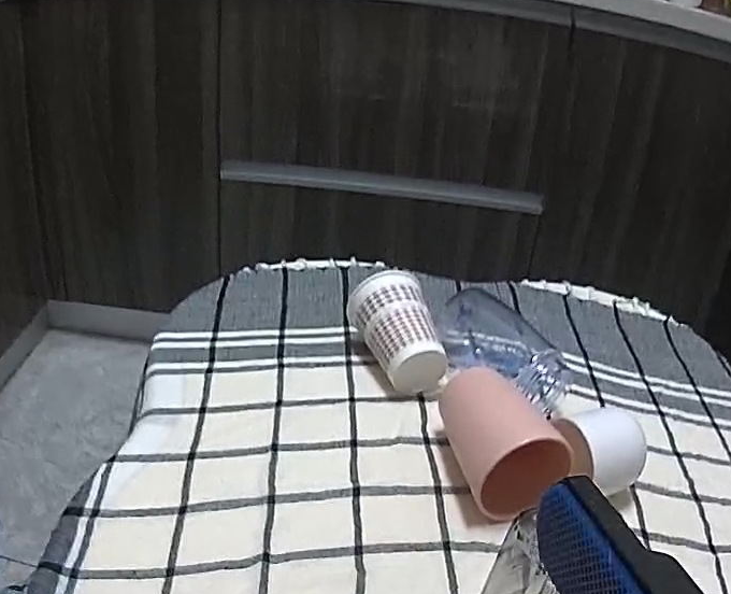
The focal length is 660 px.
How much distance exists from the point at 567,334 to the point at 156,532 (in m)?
0.46

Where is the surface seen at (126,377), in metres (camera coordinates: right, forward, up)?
(-0.494, 1.303, -0.169)

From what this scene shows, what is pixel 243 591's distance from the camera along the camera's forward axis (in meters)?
0.37

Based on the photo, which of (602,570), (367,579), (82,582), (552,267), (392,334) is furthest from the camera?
(552,267)

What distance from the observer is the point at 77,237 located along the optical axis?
1.26m

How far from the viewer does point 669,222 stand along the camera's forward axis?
1187 millimetres

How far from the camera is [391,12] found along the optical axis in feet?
3.38

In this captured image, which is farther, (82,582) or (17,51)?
(17,51)

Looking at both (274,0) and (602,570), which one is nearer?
(602,570)

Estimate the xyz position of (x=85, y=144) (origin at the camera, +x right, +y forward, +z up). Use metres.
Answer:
(-0.530, 1.161, 0.295)

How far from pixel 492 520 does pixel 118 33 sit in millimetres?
1018

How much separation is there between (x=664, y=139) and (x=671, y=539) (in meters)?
0.88

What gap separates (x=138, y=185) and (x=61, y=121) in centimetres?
19.9

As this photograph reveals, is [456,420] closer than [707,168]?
Yes

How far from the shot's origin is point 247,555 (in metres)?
0.40

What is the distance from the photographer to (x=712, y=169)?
112.6 centimetres

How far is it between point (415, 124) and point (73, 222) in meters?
0.71

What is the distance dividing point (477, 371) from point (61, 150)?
1.00 metres

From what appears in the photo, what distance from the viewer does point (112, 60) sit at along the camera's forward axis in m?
1.08

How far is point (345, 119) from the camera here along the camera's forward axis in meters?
1.13

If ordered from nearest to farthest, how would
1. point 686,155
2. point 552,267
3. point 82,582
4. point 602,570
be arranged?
1. point 602,570
2. point 82,582
3. point 686,155
4. point 552,267

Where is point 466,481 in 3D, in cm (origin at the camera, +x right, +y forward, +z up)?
(7.8, 48.4, -13.8)

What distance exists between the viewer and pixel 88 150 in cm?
116.5
